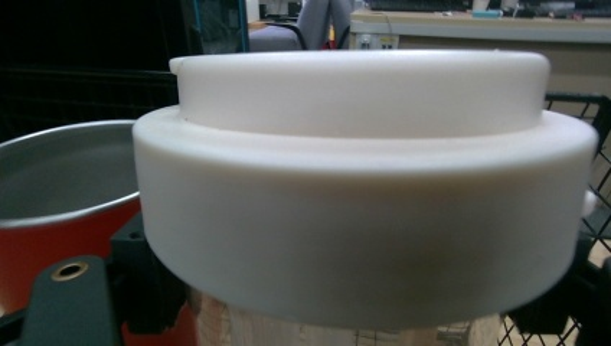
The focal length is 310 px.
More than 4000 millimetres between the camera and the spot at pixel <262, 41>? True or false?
False
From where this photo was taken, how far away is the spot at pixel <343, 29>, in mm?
3142 millimetres
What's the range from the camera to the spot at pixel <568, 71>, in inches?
47.0 inches
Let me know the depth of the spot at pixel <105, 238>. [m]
0.092 metres
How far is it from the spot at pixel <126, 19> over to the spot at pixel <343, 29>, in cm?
251.7 centimetres
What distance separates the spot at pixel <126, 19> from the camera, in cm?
102.0 centimetres
